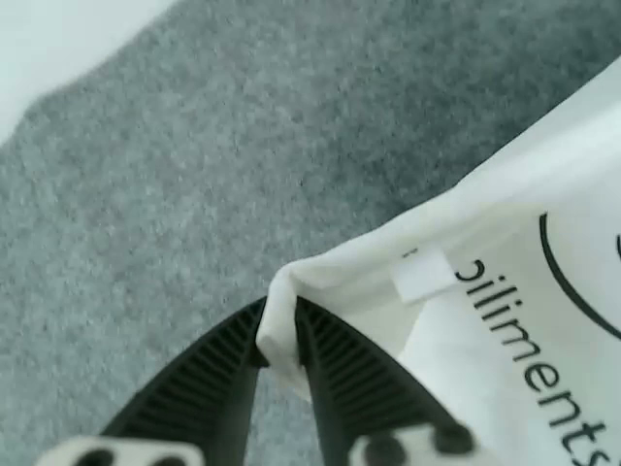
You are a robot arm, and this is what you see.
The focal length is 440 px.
Can you tell me which is farther away, the spot at pixel (x=29, y=92) or the white shirt at (x=504, y=272)?
The spot at pixel (x=29, y=92)
Can you tell me which is farther away, the spot at pixel (x=229, y=374) or the spot at pixel (x=339, y=64)?
The spot at pixel (x=339, y=64)
Can you tell me which is farther away, the spot at pixel (x=385, y=438) or the spot at pixel (x=78, y=417)?
The spot at pixel (x=78, y=417)
Can you tell me which is farther away, the spot at pixel (x=274, y=33) or the spot at pixel (x=523, y=49)?
The spot at pixel (x=274, y=33)
What's the distance between the white shirt at (x=504, y=272) and the spot at pixel (x=523, y=49)?
Roughly 10.8 cm
Can you estimate how far the spot at pixel (x=274, y=33) is from the spot at pixel (x=78, y=417)?
Roughly 24.8 cm
